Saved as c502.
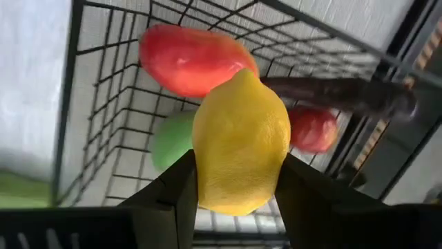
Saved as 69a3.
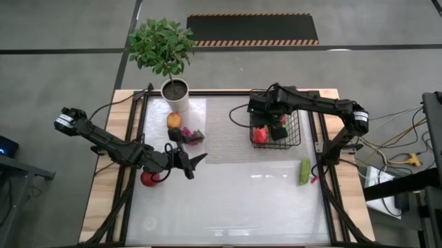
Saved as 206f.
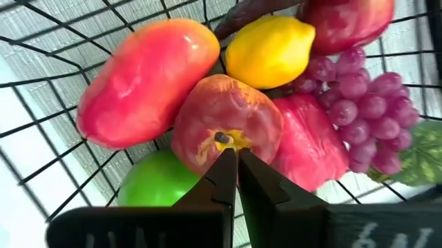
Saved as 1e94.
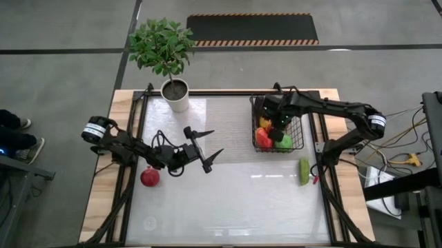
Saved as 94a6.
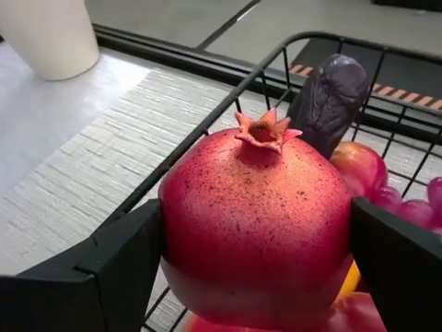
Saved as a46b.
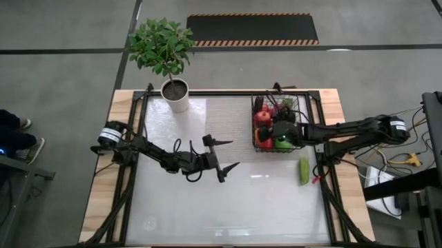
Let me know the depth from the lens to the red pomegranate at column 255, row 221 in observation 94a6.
The red pomegranate at column 255, row 221 in observation 94a6 sits about 85 mm away.

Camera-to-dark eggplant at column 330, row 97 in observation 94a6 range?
Estimated at 177 mm.

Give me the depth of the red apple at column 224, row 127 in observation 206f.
It's about 121 mm away.

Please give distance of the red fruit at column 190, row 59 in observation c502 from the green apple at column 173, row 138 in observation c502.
About 74 mm apart.

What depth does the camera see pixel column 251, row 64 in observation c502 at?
The depth is 208 mm.

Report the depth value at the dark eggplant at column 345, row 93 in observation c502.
Roughly 210 mm from the viewpoint.

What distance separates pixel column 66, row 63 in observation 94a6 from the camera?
The camera is 410 mm from pixel column 66, row 63 in observation 94a6.

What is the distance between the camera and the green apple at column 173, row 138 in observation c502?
I'd say 211 mm.

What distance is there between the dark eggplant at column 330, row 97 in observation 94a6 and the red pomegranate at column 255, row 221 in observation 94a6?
It's about 122 mm.

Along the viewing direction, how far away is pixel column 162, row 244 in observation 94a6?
I'd estimate 96 mm.

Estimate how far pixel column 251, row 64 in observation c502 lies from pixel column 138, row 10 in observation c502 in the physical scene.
Approximately 120 mm.

